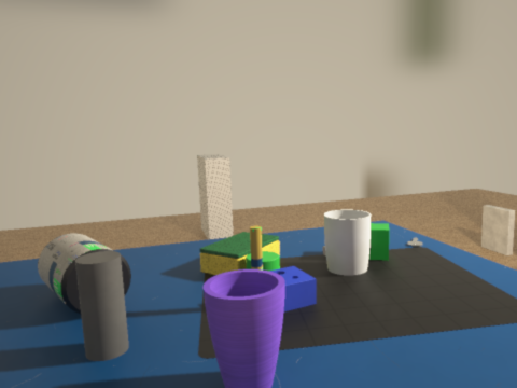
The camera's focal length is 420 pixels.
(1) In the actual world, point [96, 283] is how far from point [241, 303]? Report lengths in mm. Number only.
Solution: 150
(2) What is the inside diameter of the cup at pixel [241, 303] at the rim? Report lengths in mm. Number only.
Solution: 52
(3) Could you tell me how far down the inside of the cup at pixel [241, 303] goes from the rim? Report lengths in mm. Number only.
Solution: 79
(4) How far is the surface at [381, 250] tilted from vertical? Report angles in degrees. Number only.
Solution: 0
